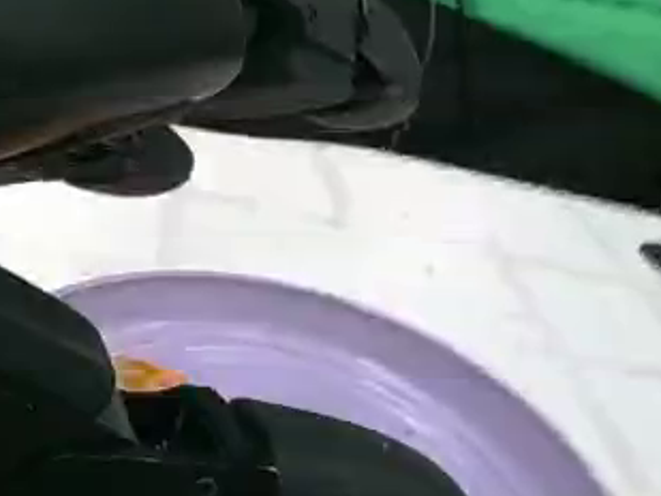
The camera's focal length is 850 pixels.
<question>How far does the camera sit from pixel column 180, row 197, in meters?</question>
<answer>0.42 meters</answer>
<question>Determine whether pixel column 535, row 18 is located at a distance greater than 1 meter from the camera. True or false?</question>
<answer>false</answer>
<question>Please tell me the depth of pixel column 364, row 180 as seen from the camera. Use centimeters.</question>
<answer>51 centimeters</answer>
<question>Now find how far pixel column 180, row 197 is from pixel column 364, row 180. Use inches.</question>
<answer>5 inches</answer>
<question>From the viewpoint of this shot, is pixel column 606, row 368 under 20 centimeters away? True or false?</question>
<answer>false</answer>
